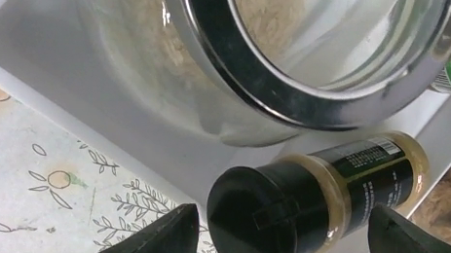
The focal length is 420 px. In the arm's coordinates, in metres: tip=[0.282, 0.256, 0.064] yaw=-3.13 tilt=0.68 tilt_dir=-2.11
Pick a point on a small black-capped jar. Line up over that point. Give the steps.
Small black-capped jar: at (289, 204)
Spot straight below the gripper: (281, 212)
Gap right in the image ≈ -0.003 m
Gap up in the image ≈ 0.009 m
Image right, in the arm's axes = (cos(yaw), sin(yaw)) = (cos(-3.13), sin(-3.13)) = (-1.000, -0.012)
Image up, in the arm's axes = (-sin(yaw), cos(yaw)) = (0.012, -1.000)
Move = gap right × image right + gap up × image up = -0.003 × (-1.000, -0.012) + 0.009 × (0.012, -1.000) = (0.003, -0.009) m
New position = tip + move = (0.282, 0.256) + (0.003, -0.009) = (0.285, 0.247) m
Distance to move = √(0.003² + (-0.009)²) = 0.009 m
Lined up before the move (within 0.02 m)? 0.009 < 0.02, so yes
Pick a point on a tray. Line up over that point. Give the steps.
Tray: at (46, 57)
Spot straight below the gripper: (281, 212)
Gap right in the image ≈ -0.072 m
Gap up in the image ≈ 0.052 m
Image right, in the arm's axes = (cos(yaw), sin(yaw)) = (cos(-3.13), sin(-3.13)) = (-1.000, -0.012)
Image up, in the arm's axes = (-sin(yaw), cos(yaw)) = (0.012, -1.000)
Move = gap right × image right + gap up × image up = -0.072 × (-1.000, -0.012) + 0.052 × (0.012, -1.000) = (0.073, -0.051) m
New position = tip + move = (0.282, 0.256) + (0.073, -0.051) = (0.355, 0.205) m
Distance to move = √(0.073² + (-0.051)²) = 0.089 m
Lined up before the move (within 0.02 m)? 0.089 ≥ 0.02, so no
